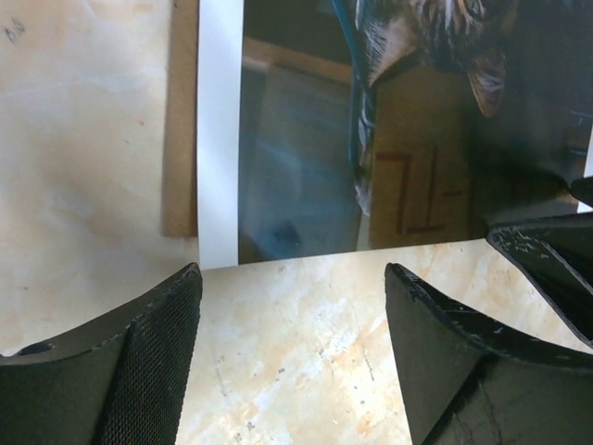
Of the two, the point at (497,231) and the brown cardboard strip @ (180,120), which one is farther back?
The point at (497,231)
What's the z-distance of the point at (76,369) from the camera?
Approximately 6.2 cm
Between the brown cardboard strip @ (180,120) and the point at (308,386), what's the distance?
Approximately 13.6 cm
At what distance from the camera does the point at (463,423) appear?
Approximately 8.0 cm
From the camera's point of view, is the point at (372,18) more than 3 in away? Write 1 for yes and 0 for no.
1
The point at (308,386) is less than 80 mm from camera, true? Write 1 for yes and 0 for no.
0
